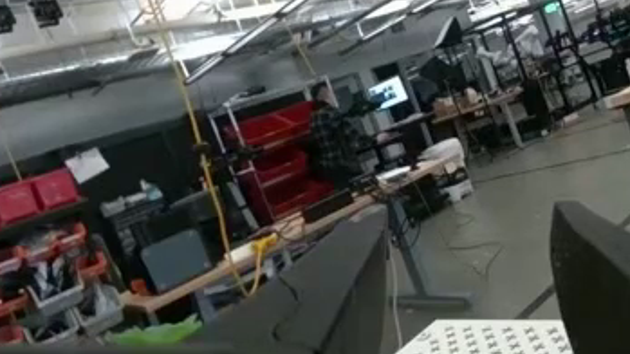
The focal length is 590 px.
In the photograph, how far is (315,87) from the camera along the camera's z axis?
5.207m

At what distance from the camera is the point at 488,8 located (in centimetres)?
510.0

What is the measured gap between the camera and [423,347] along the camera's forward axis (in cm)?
37.1

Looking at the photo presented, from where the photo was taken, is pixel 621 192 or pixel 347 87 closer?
pixel 621 192

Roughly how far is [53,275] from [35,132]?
2971mm

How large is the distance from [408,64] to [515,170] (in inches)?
54.57

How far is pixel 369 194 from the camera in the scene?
2917mm

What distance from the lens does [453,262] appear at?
12.222 ft

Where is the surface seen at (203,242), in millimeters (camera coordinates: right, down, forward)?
(-429, 255, 2446)

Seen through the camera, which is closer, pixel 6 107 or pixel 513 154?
pixel 6 107

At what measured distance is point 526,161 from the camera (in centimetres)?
505.8

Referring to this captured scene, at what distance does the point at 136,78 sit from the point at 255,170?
1854mm

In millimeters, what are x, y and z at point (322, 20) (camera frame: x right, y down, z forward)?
(75, -1407, 5215)

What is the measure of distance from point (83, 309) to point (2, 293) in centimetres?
25.8

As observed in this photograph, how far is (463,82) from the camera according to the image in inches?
203.95

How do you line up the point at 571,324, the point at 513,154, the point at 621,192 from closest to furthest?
the point at 571,324, the point at 621,192, the point at 513,154

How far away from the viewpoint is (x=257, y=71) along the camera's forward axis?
17.577 feet

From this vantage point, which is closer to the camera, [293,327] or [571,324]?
[293,327]

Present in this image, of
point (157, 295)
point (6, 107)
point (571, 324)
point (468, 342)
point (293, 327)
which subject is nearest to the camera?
point (293, 327)

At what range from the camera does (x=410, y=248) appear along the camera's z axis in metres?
3.333

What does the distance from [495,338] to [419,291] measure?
3.085m

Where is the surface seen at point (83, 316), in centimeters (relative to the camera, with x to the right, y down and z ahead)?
(-79.5, 48.5, 225.1)

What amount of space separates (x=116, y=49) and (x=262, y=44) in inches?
47.01
